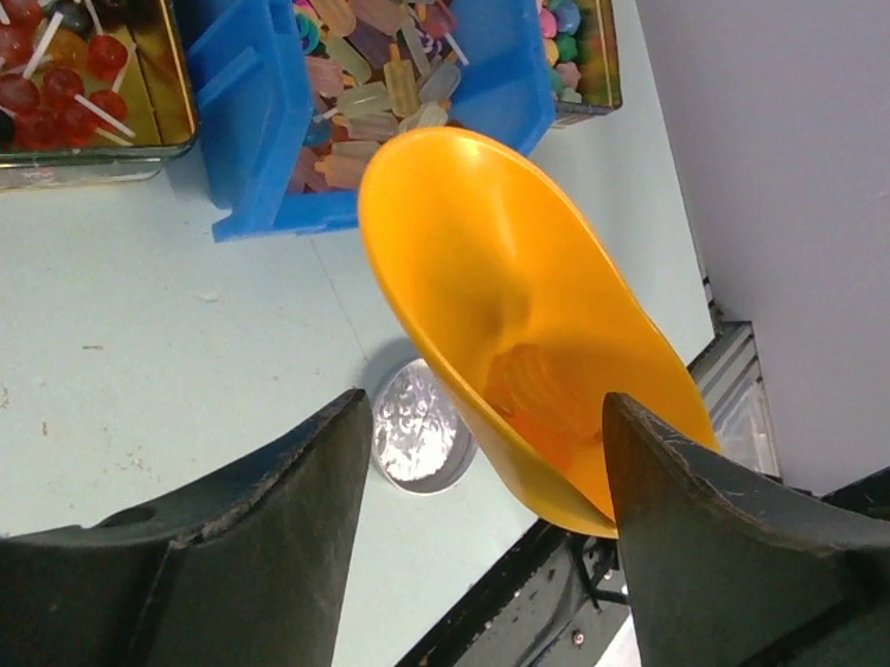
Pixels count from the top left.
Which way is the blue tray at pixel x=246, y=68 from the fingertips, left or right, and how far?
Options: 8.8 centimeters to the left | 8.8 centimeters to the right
8.8 centimeters to the left
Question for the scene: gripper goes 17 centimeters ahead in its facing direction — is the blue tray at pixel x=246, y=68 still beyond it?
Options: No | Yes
No
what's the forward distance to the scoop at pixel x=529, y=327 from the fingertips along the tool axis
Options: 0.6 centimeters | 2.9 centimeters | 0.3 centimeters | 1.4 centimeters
2.9 centimeters
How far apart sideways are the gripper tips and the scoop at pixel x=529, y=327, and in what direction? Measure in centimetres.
1.3 centimeters to the right.
